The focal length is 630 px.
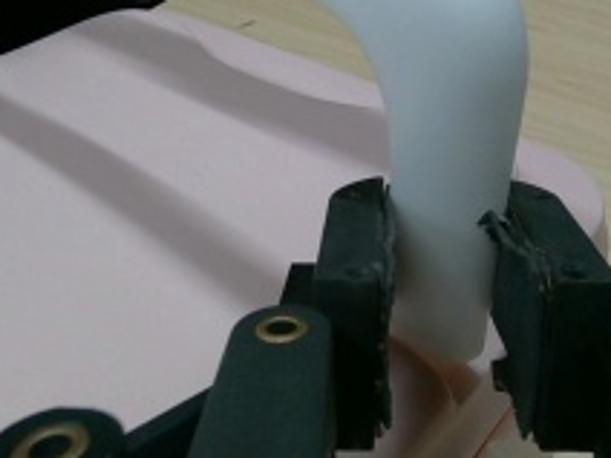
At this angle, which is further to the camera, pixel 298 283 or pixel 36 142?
pixel 36 142

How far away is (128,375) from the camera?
0.109m

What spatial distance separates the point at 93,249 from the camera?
149 mm

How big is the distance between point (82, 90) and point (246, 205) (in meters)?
0.086

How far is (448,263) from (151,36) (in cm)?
18.4

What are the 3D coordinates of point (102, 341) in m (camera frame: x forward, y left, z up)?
(0.119, 0.036, -0.020)

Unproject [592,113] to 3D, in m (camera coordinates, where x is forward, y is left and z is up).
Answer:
(0.383, -0.186, 0.074)

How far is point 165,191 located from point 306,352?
11.3 centimetres

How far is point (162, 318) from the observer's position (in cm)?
12.2

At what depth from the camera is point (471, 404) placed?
10.7 cm

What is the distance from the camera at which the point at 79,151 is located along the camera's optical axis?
7.32 inches

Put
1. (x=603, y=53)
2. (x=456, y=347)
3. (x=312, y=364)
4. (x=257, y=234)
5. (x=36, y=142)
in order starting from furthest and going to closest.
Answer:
(x=603, y=53) → (x=36, y=142) → (x=257, y=234) → (x=456, y=347) → (x=312, y=364)

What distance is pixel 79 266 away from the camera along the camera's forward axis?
14.4 cm

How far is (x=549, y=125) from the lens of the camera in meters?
0.384

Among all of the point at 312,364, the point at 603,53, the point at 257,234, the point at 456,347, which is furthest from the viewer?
the point at 603,53

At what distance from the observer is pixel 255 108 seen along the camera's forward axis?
19.4 centimetres

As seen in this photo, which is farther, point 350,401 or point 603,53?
point 603,53

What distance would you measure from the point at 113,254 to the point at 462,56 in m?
0.098

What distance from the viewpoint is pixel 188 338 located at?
0.379ft

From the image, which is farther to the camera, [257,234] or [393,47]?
[257,234]

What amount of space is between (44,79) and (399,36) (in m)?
0.173

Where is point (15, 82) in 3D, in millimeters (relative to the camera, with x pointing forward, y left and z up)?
(216, 94, 49)

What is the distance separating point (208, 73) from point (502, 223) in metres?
0.150
